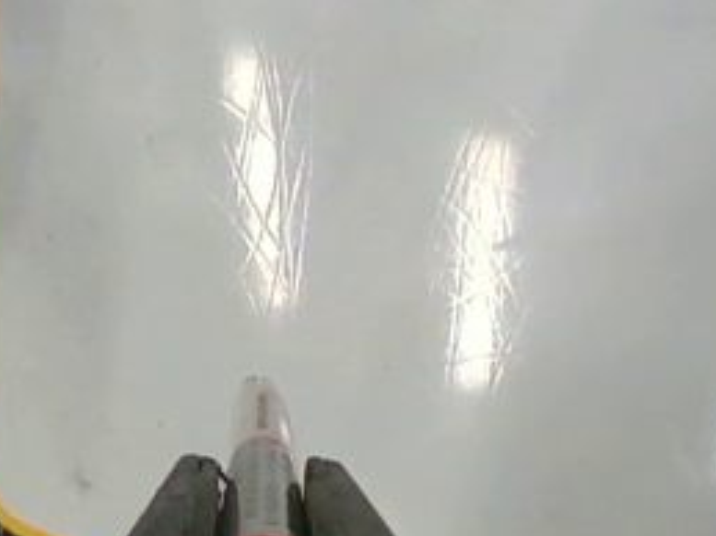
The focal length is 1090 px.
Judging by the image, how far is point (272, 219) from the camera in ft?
1.023

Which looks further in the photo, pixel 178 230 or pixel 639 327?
pixel 178 230

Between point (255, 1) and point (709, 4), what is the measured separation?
0.117 metres

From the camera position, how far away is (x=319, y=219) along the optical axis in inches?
12.02

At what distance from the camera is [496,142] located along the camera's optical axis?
0.926 feet

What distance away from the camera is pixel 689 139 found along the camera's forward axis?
26.5cm

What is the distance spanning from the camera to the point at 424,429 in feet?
1.020

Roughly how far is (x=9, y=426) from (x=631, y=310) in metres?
0.228

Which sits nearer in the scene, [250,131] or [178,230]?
[250,131]

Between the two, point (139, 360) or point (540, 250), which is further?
point (139, 360)

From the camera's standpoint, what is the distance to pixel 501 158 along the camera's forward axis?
0.283m

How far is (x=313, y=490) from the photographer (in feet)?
0.431

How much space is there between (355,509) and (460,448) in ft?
0.617

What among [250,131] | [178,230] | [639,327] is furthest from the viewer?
[178,230]

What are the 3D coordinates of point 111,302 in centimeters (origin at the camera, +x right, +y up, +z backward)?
(-8.1, -1.2, -35.1)

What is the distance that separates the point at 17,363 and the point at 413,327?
0.508 feet

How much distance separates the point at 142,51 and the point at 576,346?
0.152m

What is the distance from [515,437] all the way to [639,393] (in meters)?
0.036

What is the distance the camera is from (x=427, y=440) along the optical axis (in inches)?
12.24

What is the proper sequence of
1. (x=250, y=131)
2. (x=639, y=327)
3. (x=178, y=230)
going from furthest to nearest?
(x=178, y=230) → (x=250, y=131) → (x=639, y=327)

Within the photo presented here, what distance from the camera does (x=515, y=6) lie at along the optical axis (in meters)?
0.271

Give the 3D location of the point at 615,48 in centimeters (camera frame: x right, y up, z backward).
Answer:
(6.0, 5.2, -26.6)

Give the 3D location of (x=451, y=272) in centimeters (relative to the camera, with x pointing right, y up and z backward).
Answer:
(2.5, -0.2, -29.5)
